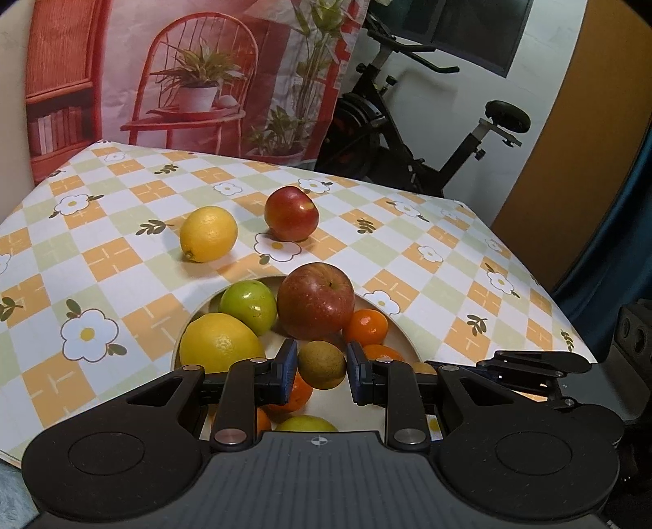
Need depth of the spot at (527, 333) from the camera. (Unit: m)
0.352

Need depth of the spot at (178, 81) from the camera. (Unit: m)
0.676

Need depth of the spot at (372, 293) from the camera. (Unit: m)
0.336

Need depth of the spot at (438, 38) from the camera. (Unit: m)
1.195

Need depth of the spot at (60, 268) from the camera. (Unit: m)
0.229

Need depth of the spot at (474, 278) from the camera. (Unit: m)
0.424

